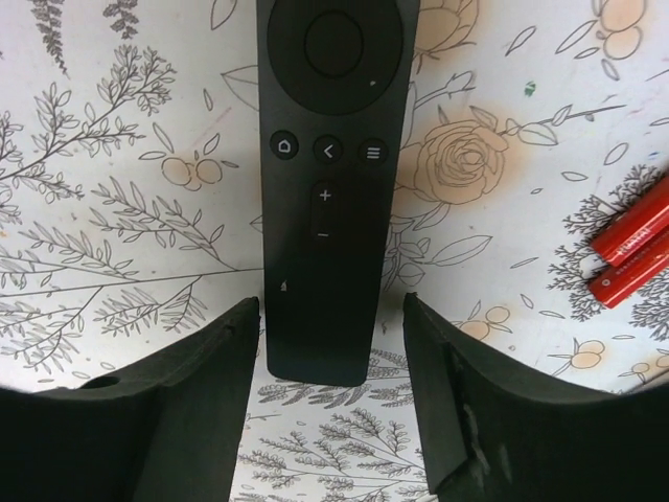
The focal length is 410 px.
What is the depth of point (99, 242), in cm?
14.4
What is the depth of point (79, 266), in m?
0.150
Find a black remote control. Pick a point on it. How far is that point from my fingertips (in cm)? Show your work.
Where the fingertips would meet: at (331, 308), depth: about 14.9 cm
Black remote control: at (332, 56), depth: about 9.8 cm
Ahead = object depth - fingertip depth = 9.8 - 14.9 = -5.1 cm
Right of the fingertips: about 0.1 cm
Down from the fingertips: about -6.6 cm
Straight-line distance = sqrt(ahead^2 + right^2 + down^2) = sqrt((-5.1)^2 + 0.1^2 + (-6.6)^2) = 8.3 cm
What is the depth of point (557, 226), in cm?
13.1
